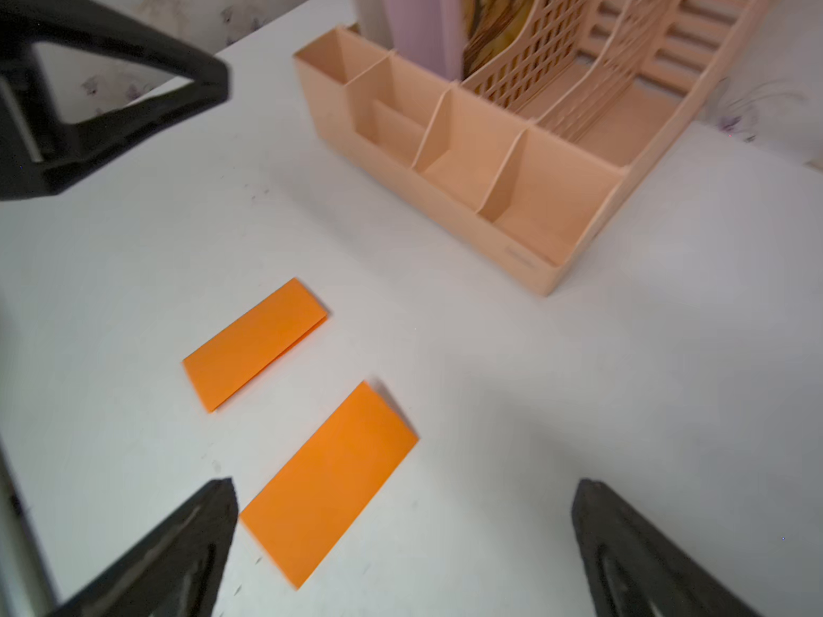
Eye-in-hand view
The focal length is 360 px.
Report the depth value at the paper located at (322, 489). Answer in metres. Maybe 0.257 m.
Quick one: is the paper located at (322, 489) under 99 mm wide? Yep.
